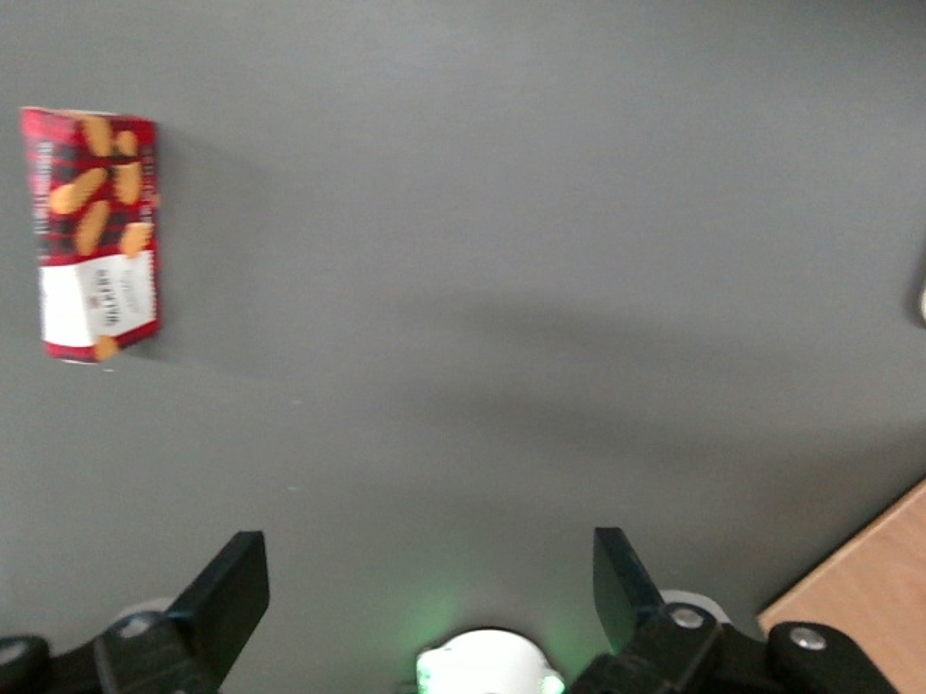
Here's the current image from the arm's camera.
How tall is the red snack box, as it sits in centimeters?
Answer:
10.9 cm
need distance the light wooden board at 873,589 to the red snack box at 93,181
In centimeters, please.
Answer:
83.9 cm
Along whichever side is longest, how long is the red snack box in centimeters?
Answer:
21.3 cm
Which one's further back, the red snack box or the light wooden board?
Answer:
The light wooden board
